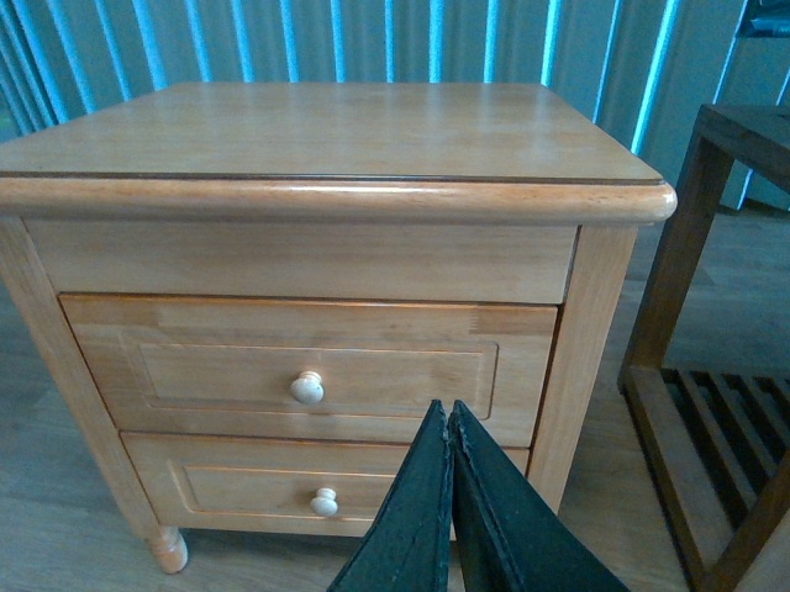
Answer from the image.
<question>Scanned at equal distance, which of the pale round knob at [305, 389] or the drawer at [179, 364] would fill fewer pixels of a time-of-flight sensor's image?</question>
<answer>the pale round knob</answer>
<question>With a close-up lens at one fixed working distance, which of the drawer at [179, 364] or the pale round knob would take less scanning to image completely?</question>
<answer>the pale round knob</answer>
